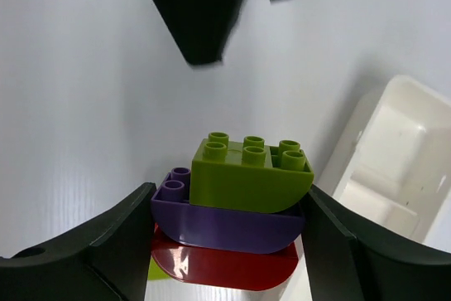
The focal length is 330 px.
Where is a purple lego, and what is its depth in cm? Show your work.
Pixel: (189, 224)
Edges: (154, 196), (292, 241)
Size in pixels = √((292 − 154)² + (241 − 196)²) = 145 px
Physical size ≈ 5.8 cm
Distance = focal length × physical size / size in pixels = 330 × 5.8 / 145 = 13.2 cm
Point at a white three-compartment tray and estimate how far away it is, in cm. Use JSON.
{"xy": [406, 144], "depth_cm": 33.6}
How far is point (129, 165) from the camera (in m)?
0.313
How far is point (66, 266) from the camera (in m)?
0.066
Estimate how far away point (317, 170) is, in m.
0.331
